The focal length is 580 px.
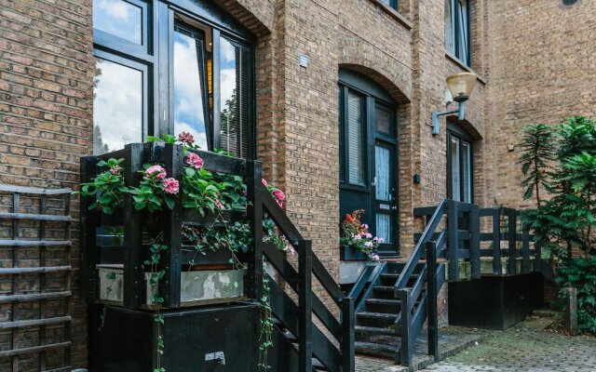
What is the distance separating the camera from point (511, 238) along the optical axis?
9250 millimetres

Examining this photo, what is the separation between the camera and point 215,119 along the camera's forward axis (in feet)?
20.9

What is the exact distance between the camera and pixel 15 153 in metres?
4.19

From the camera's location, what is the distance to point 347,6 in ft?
26.7

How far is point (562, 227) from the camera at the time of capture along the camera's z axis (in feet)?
30.7

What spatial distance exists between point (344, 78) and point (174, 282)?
17.0ft

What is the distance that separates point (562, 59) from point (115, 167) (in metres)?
10.5

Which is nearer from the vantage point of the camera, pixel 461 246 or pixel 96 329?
pixel 96 329

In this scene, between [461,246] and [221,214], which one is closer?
[221,214]

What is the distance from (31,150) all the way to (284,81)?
323 centimetres

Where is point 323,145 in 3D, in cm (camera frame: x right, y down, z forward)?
(33, -52, 736)

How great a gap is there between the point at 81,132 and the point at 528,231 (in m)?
7.53

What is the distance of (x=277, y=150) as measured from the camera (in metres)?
6.77

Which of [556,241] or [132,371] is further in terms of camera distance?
[556,241]

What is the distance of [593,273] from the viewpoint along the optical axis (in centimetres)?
923

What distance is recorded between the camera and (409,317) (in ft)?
21.6

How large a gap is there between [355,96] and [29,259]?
5698 mm

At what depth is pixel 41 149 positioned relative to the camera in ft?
14.3

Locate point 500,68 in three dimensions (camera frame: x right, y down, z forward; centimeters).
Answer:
(445, -259, 1264)

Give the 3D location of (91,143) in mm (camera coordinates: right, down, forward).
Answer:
(-1693, -348, 4723)

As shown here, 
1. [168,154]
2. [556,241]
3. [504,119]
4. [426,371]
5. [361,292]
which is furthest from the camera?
[504,119]

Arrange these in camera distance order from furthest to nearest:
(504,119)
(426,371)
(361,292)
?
(504,119)
(361,292)
(426,371)

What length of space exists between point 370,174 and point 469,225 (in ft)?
5.52
